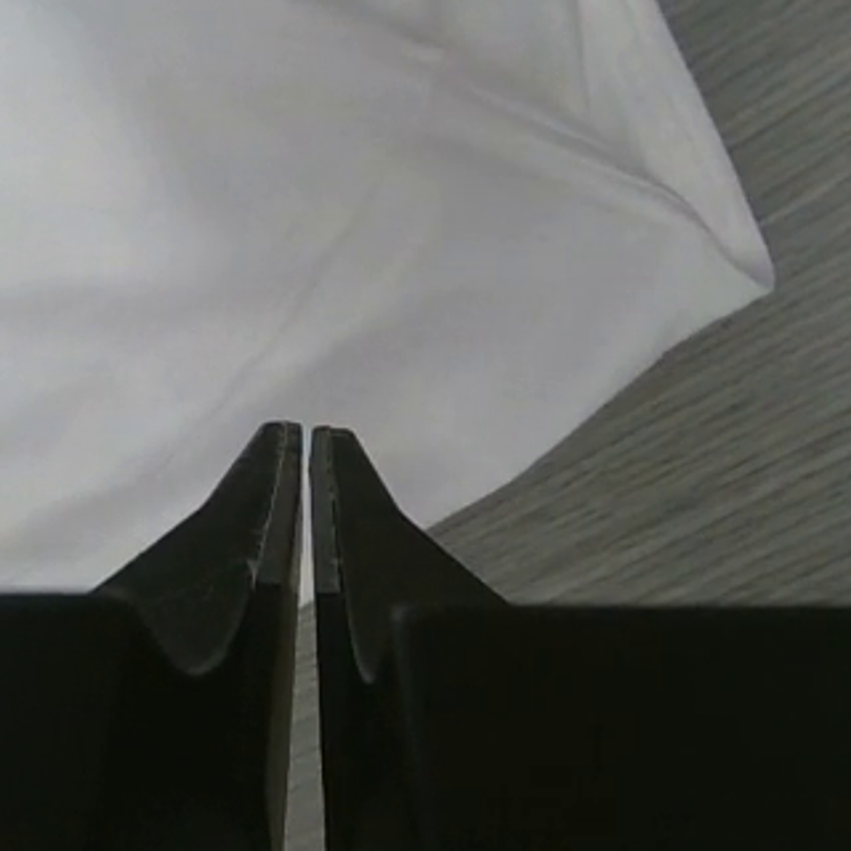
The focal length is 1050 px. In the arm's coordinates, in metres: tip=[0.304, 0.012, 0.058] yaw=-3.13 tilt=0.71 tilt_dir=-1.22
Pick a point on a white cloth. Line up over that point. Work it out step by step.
White cloth: at (6, 97)
Going straight down, the gripper lands at: (367, 383)
Gap right in the picture ≈ -0.067 m
Gap up in the picture ≈ 0.050 m
Picture right, in the arm's axes = (cos(yaw), sin(yaw)) = (cos(-3.13), sin(-3.13)) = (-1.000, -0.012)
Picture up, in the arm's axes = (-sin(yaw), cos(yaw)) = (0.012, -1.000)
Move = gap right × picture right + gap up × picture up = -0.067 × (-1.000, -0.012) + 0.050 × (0.012, -1.000) = (0.068, -0.049) m
Target = tip + move = (0.304, 0.012) + (0.068, -0.049) = (0.372, -0.037) m
Length of the move = √(0.068² + (-0.049)²) = 0.084 m
Lined up already (within 0.02 m)? 0.084 ≥ 0.02, so no
